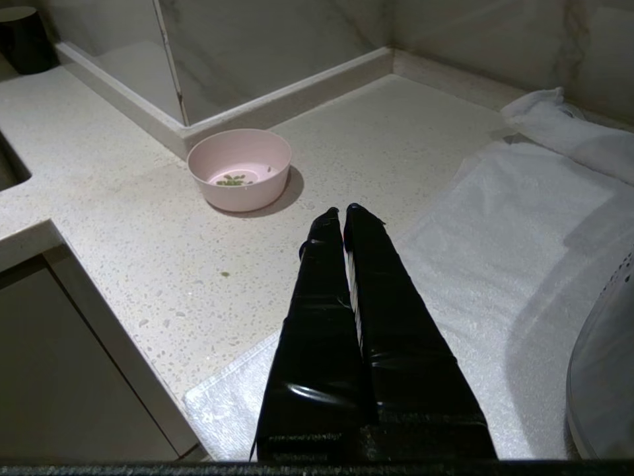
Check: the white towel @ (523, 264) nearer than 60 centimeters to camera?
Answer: Yes.
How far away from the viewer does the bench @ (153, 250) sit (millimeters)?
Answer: 444 millimeters.
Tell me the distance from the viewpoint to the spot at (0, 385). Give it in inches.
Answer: 22.2 inches.
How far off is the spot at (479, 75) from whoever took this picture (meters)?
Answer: 0.651 meters.
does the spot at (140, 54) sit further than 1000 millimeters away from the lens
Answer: No.
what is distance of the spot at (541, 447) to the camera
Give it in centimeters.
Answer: 28.3 centimeters.
